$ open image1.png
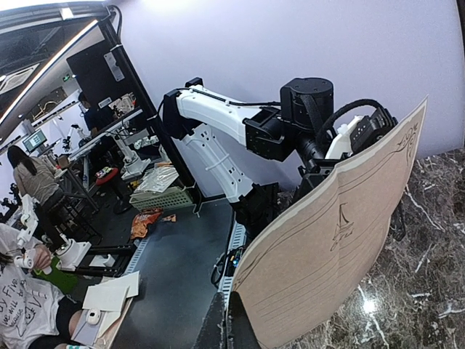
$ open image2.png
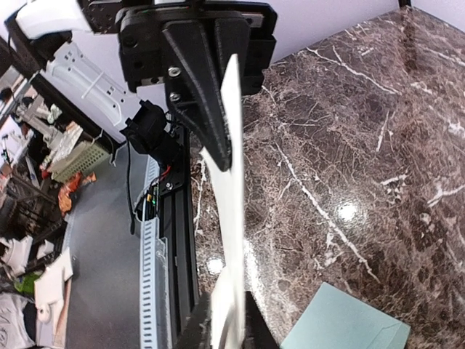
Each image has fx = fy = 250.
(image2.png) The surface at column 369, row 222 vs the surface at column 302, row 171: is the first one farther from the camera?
no
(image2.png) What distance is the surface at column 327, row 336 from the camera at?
226 millimeters
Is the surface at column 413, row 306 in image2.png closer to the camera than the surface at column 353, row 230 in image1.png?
no
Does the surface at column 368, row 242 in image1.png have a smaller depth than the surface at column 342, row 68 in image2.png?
yes
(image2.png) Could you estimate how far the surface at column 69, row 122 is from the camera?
1082 millimeters
